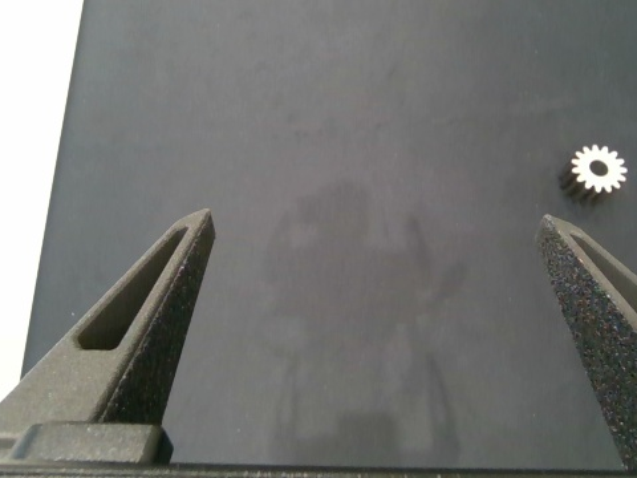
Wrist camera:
Question: does the camera sit more than 20 centimetres from point column 563, row 421
Answer: yes

Question: What's the depth to point column 20, row 319?
Answer: 35.8 centimetres

Question: What's the distance to point column 340, row 300 from the camera position?
Answer: 34.1 centimetres

Question: Estimate how far from the lens point column 552, row 21 is.
Answer: 41.7 centimetres

Question: Quick check: how far is point column 552, row 21 from point column 20, row 319?
Answer: 55.6 centimetres

Question: i need the depth for point column 102, row 279
Answer: 36.2 centimetres

